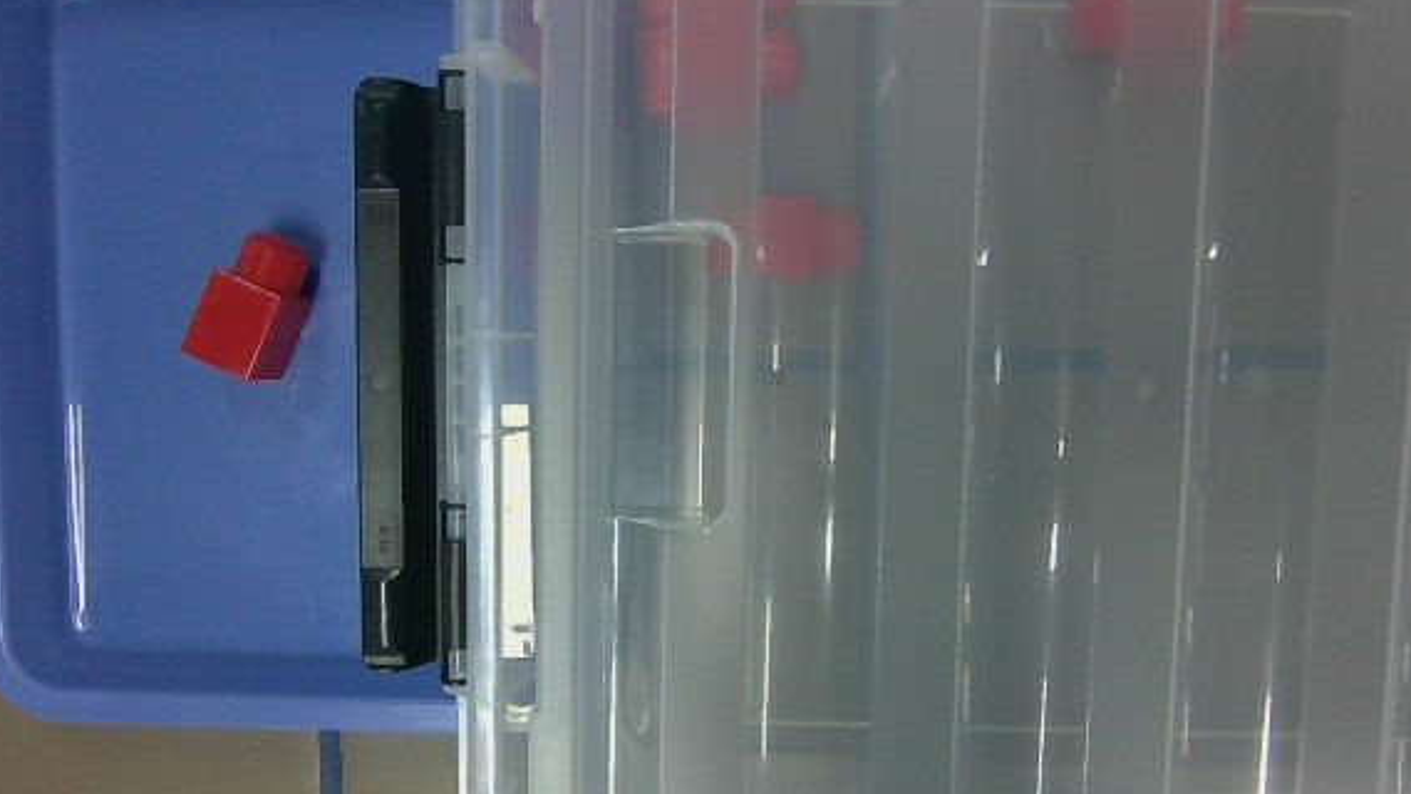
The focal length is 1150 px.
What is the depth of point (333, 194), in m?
0.479
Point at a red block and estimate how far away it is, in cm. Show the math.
Location: (254, 308)
Opposite edges: (228, 370), (281, 237)
Size in the image = √((281 - 228)² + (370 - 237)²) = 143 px
Actual size ≈ 5.8 cm
Distance from the camera = focal length · actual size / size in the image = 1150 · 5.8 / 143 = 46.6 cm
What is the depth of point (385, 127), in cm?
32.9
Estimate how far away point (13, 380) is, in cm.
46.9
